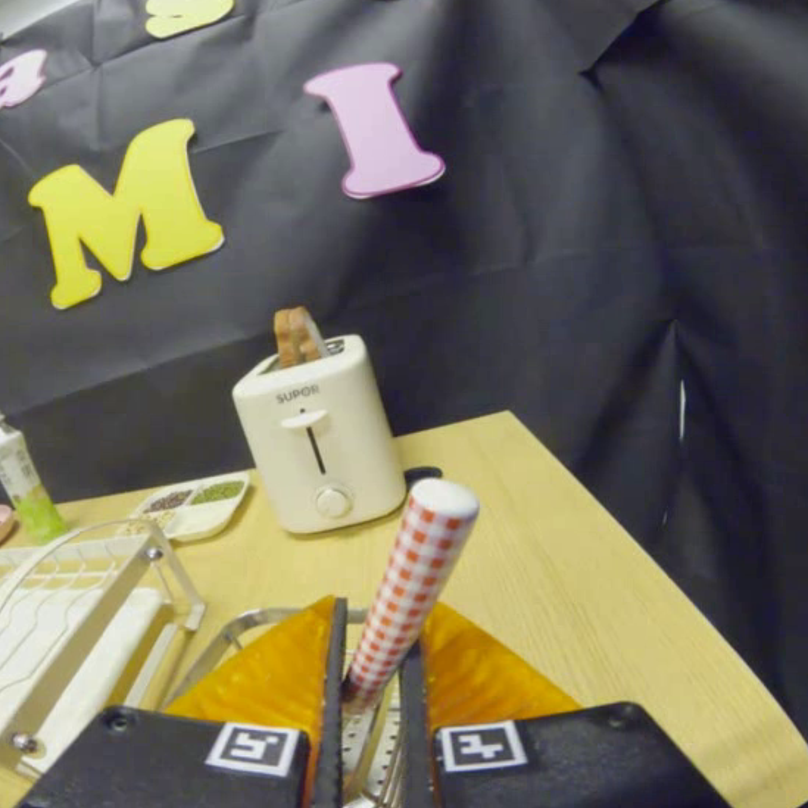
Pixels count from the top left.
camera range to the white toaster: 372 mm
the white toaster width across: 118 mm
